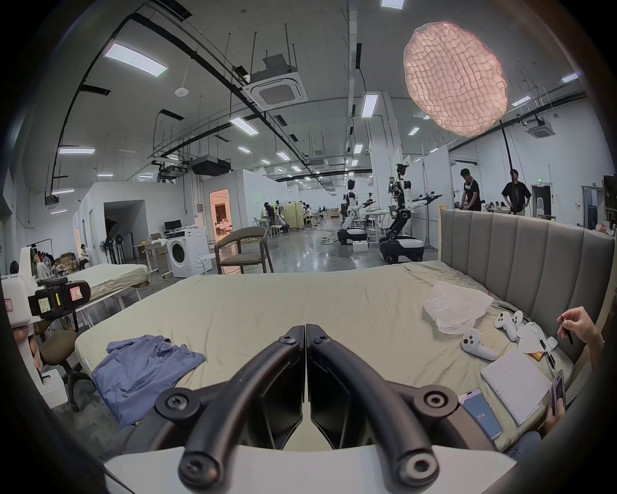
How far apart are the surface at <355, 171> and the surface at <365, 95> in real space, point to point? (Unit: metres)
Best guess: 4.48 m.
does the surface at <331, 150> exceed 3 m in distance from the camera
Yes
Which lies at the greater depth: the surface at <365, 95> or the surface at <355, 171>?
I'd go with the surface at <355, 171>.
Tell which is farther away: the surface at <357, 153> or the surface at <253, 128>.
The surface at <357, 153>, it's more distant.
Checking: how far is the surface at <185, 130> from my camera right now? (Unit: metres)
Depth: 5.66 m.
